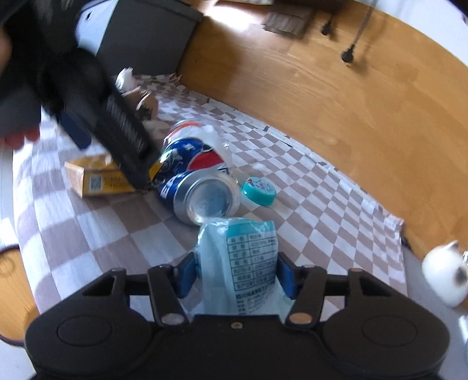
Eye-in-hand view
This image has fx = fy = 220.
Q1. Does the teal bottle cap located at (259, 191) measure wider than 80 mm? Write 1 for yes and 0 for no.
A1. 0

Q2. Judging by the image, which way, down or up, should the crushed Pepsi can go to reach the pale blue tissue packet?
A2. Down.

Q3. To be at the pale blue tissue packet, must the crushed Pepsi can go farther from the camera or closer to it?
A3. Closer.

Q4. Is the teal bottle cap located at (259, 191) closer to the camera than the pale blue tissue packet? Answer closer if so, farther if not.
A4. Farther.

Q5. Down or up in the picture: which way must the teal bottle cap located at (259, 191) go to end up at the pale blue tissue packet?
A5. Down.

